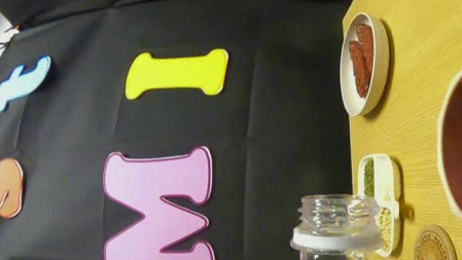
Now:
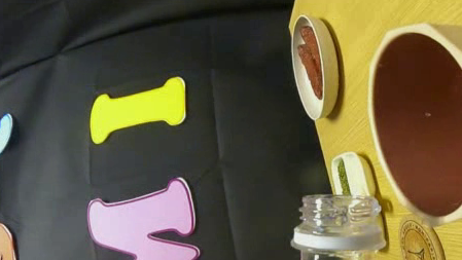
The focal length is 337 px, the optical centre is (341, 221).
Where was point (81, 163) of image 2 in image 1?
[109, 116]
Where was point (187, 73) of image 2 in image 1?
[233, 47]
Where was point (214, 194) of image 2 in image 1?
[235, 169]
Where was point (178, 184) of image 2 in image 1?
[201, 152]
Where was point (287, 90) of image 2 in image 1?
[328, 82]
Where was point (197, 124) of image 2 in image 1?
[231, 98]
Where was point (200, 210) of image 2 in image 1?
[218, 181]
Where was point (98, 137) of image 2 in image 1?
[131, 93]
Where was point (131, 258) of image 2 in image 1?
[139, 217]
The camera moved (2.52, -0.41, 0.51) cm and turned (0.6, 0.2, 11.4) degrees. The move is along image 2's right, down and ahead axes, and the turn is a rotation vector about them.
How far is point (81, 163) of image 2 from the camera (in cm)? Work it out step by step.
Same point in image 1: (109, 116)
Lens distortion: too large to triangulate
Depth by eye ≈ 69.1 cm
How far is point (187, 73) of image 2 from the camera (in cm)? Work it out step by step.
Same point in image 1: (233, 47)
Lens distortion: too large to triangulate
Depth by eye ≈ 78.2 cm
